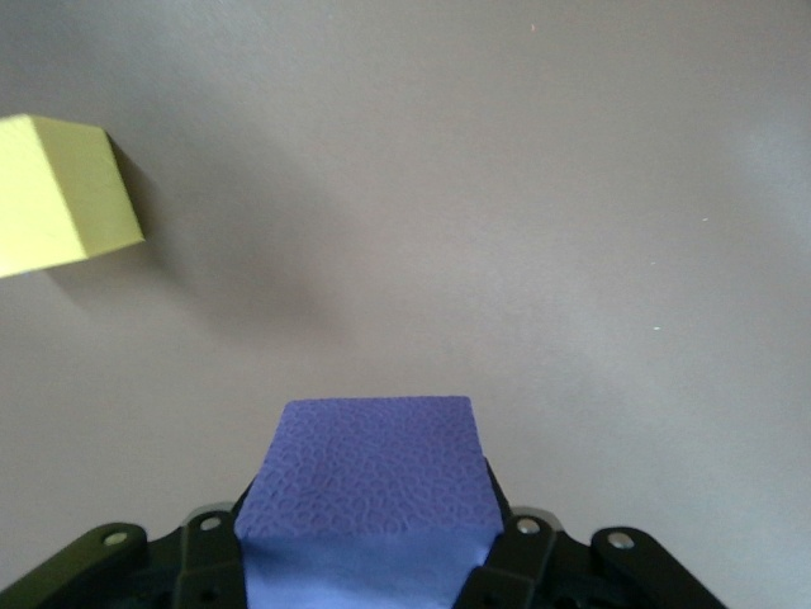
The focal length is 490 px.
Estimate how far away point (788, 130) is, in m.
0.288
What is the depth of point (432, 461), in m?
0.126
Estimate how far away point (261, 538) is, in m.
0.105
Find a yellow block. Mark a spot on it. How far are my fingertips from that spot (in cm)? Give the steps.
Where the fingertips would meet: at (378, 495), depth ≈ 16.4 cm
Yellow block: at (66, 208), depth ≈ 20.6 cm
Forward = object depth − fingertip depth = 20.6 − 16.4 = 4.2 cm
Right of the fingertips ≈ -13.5 cm
Down from the fingertips ≈ -10.5 cm
Distance = √(forward² + right² + down²) = √(4.2² + (-13.5)² + (-10.5)²) = 17.6 cm
